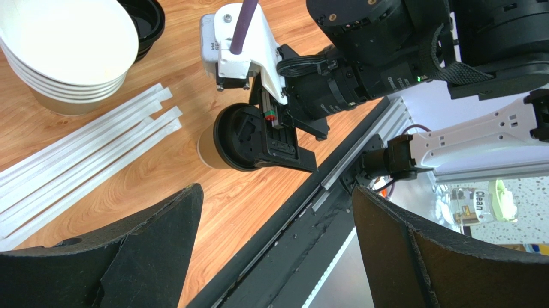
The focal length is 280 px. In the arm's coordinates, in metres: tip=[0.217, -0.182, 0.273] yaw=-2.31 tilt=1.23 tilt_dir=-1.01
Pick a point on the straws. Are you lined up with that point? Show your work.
Straws: pixel (84, 160)
Going straight down, the gripper lands at: (152, 213)
Offset right in the image ≈ -0.082 m
Offset up in the image ≈ 0.055 m
Image right, in the arm's axes = (cos(yaw), sin(yaw)) = (cos(-2.31), sin(-2.31)) = (-0.674, -0.739)
Image up, in the arm's axes = (-sin(yaw), cos(yaw)) = (0.739, -0.674)
Move = offset right · image right + offset up · image up = -0.082 · (-0.674, -0.739) + 0.055 · (0.739, -0.674) = (0.096, 0.024) m
Goal = tip + move = (0.217, -0.182) + (0.096, 0.024) = (0.313, -0.158) m
Distance to move = √(0.096² + 0.024²) = 0.099 m
Lined up (within 0.02 m)? 0.099 ≥ 0.02, so no
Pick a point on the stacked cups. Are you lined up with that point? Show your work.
Stacked cups: pixel (64, 48)
Going straight down, the gripper lands at: (152, 213)
Offset right in the image ≈ -0.110 m
Offset up in the image ≈ 0.109 m
Image right, in the arm's axes = (cos(yaw), sin(yaw)) = (cos(-2.31), sin(-2.31)) = (-0.674, -0.739)
Image up, in the arm's axes = (-sin(yaw), cos(yaw)) = (0.739, -0.674)
Move = offset right · image right + offset up · image up = -0.110 · (-0.674, -0.739) + 0.109 · (0.739, -0.674) = (0.155, 0.008) m
Goal = tip + move = (0.217, -0.182) + (0.155, 0.008) = (0.372, -0.174) m
Distance to move = √(0.155² + 0.008²) = 0.155 m
Lined up (within 0.02 m)? 0.155 ≥ 0.02, so no
